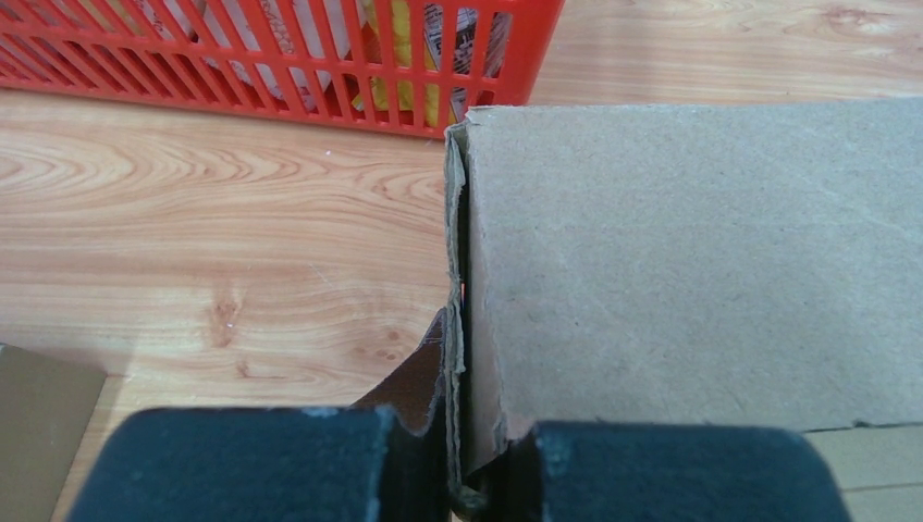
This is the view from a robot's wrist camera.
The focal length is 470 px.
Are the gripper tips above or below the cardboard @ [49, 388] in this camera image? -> above
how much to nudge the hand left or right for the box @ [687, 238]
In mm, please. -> 37 millimetres right
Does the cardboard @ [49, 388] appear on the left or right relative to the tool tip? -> left
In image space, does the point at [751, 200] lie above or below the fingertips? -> above
